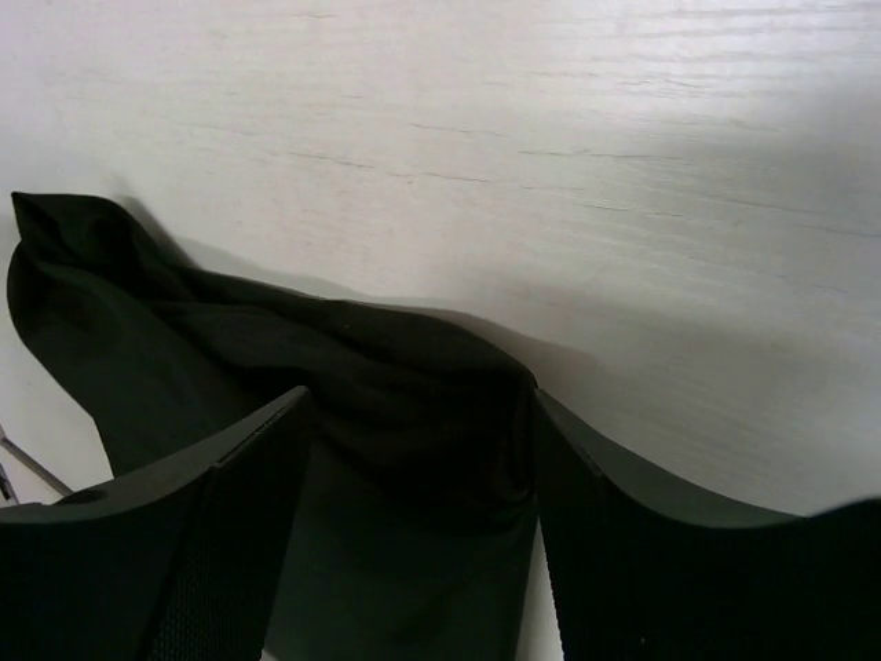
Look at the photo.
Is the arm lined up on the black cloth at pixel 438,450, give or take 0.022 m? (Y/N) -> N
